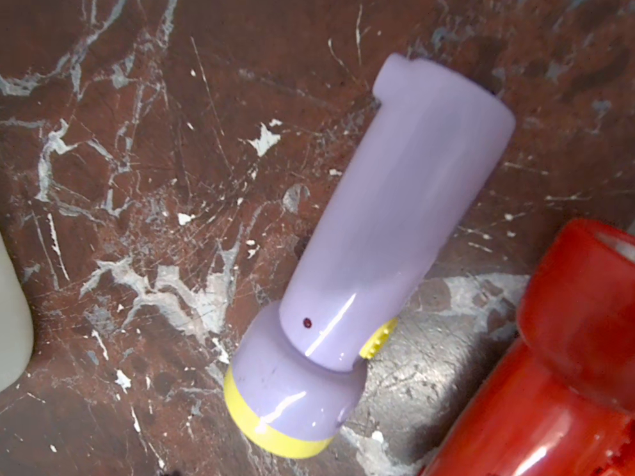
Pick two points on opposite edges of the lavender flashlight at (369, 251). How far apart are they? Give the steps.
Real size ≈ 12.1 cm
Endpoints: (267, 450), (460, 75)
Size in pixels = √((460 − 267)² + (450 − 75)²) = 422 px
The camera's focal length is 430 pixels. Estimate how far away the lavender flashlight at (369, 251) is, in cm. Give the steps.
Depth = focal length × real size ÷ size in pixels = 430 × 12.1 ÷ 422 = 12.3 cm
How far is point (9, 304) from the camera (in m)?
0.217
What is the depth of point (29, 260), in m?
0.225
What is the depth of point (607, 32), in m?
0.121
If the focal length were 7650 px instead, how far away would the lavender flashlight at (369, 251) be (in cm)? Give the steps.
Depth = focal length × real size ÷ size in pixels = 7650 × 12.1 ÷ 422 = 219.3 cm
